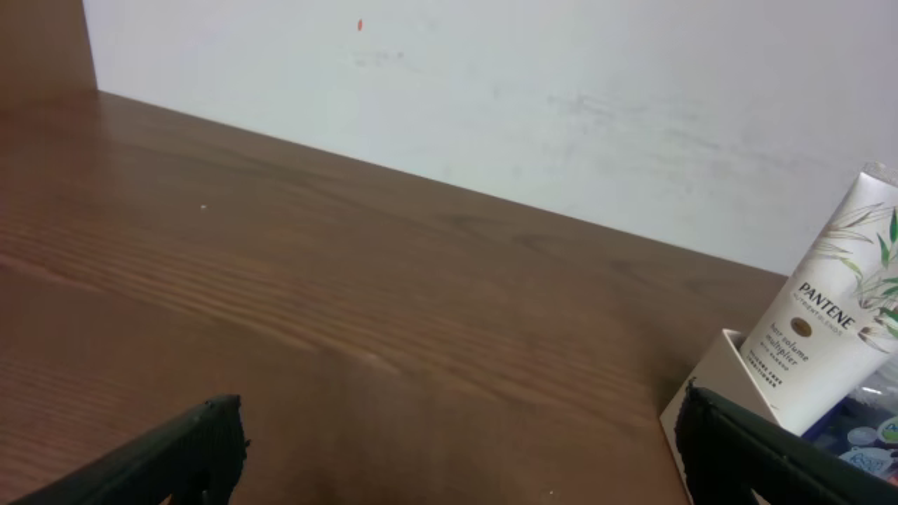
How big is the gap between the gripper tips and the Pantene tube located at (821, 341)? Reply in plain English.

Straight-line range from the fingertips to the Pantene tube located at (821, 341): 231 mm.

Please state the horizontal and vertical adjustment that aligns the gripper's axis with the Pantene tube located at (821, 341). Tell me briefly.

It's 188 mm to the right and 68 mm down.

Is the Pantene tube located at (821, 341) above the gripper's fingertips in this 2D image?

Yes.

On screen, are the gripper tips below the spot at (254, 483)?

No.

